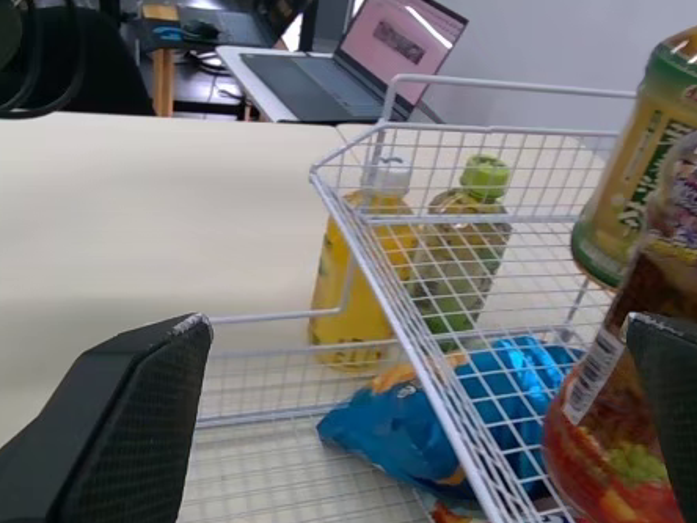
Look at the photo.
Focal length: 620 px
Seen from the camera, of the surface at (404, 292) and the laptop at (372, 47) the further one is the laptop at (372, 47).
